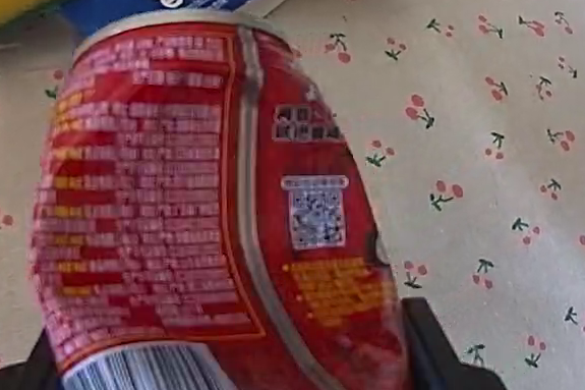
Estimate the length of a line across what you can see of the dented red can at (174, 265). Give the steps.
Real size: about 5.7 cm
Edge pixels: (37, 300), (373, 215)
Size in pixels = sqrt((373 - 37)^2 + (300 - 215)^2) = 347 px
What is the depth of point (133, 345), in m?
0.083
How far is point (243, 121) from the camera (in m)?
0.101
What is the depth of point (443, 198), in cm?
24.9
